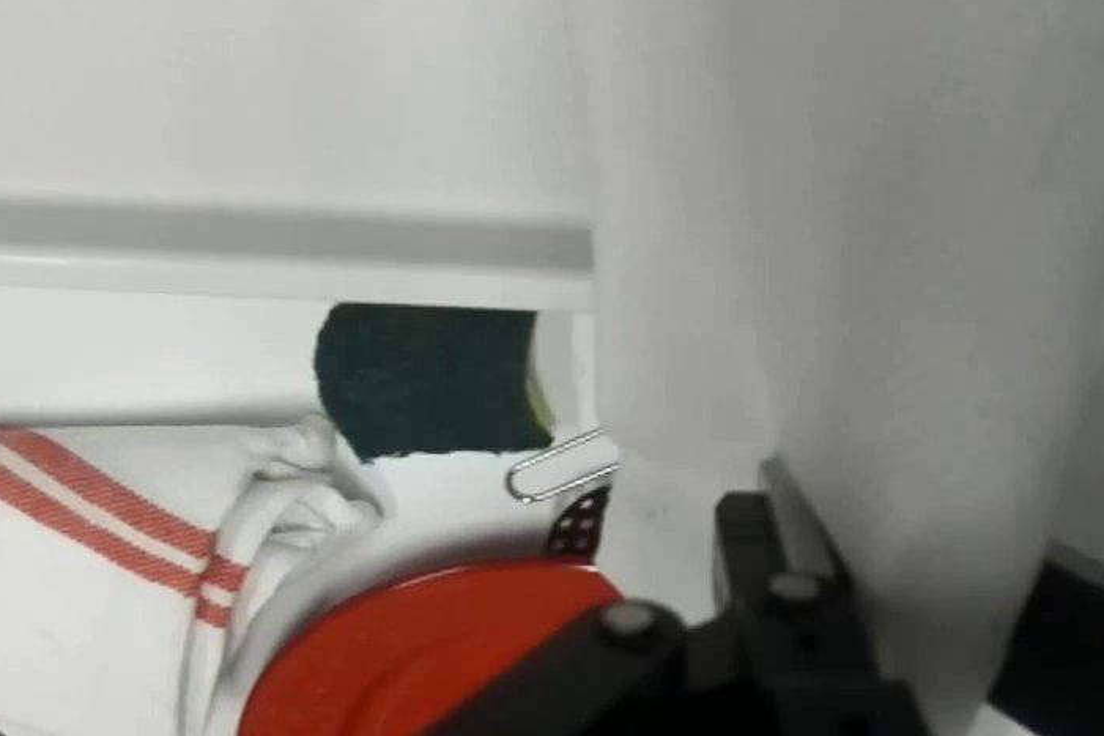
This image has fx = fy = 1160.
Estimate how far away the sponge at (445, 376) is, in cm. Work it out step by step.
Real span ≈ 6.9 cm
Edges: (319, 384), (535, 371)
Apparent span = sqrt((535 - 319)^2 + (384 - 371)^2) = 216 px
Depth = focal length * real span / apparent span = 1160 * 6.9 / 216 = 37.1 cm
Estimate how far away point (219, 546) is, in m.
0.37
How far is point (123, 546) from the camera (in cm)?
37.4
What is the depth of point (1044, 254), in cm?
12.4
